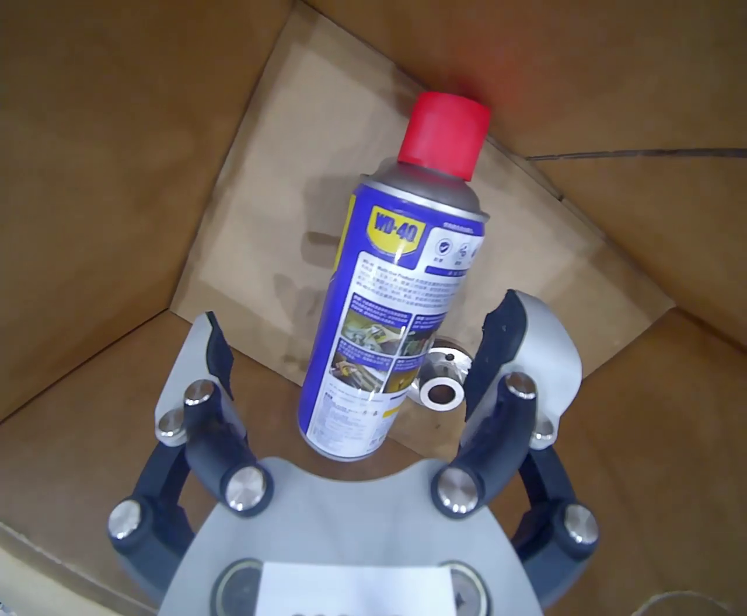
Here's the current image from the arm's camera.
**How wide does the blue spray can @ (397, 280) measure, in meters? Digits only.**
0.058

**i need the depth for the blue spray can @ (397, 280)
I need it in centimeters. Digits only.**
11.5

